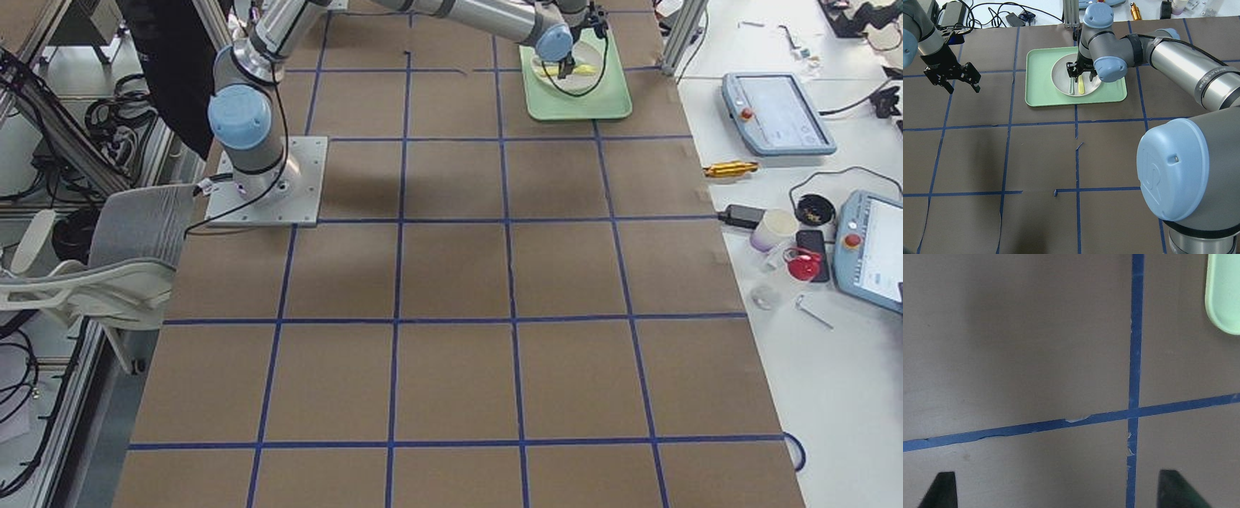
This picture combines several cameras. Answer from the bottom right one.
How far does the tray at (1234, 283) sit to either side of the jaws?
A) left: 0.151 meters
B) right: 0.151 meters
B

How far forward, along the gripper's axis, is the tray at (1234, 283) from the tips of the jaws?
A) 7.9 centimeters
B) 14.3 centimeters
B

